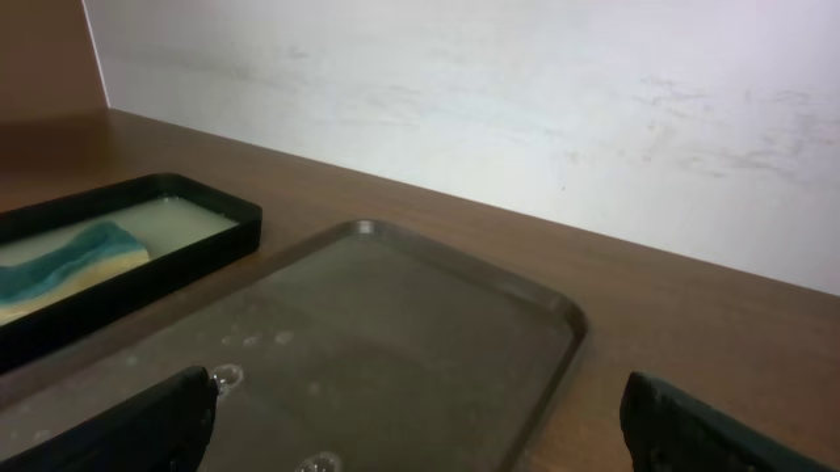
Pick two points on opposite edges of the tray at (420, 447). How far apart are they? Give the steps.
Physical size: about 41.7 cm
Opposite edges: (74, 346), (582, 346)
Size in the image = 582 - 74 = 508 px
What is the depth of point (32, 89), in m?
0.842
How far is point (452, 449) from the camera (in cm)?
28.0
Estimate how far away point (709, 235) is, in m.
0.533
